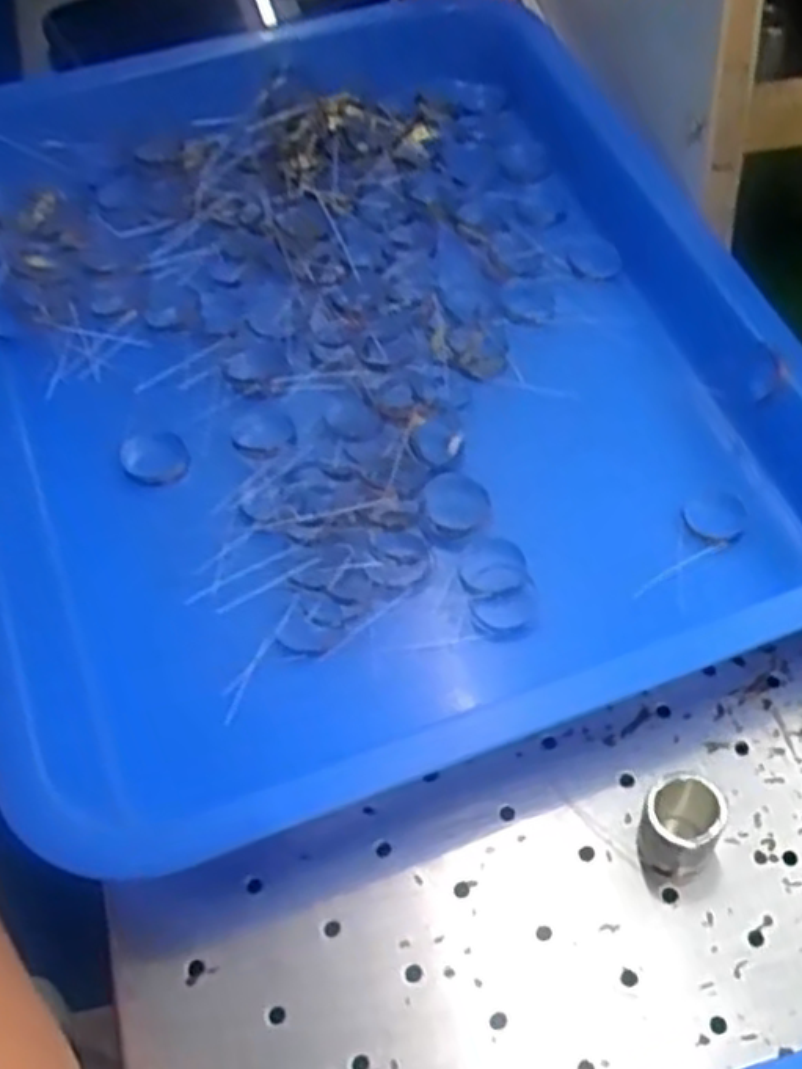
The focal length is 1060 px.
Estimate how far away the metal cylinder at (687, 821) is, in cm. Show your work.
Opposite edges: (680, 773), (680, 881)
True size: about 3.2 cm
Size in pixels = 881 - 773 = 108 px
Distance = focal length * true size / size in pixels = 1060 * 3.2 / 108 = 31.4 cm
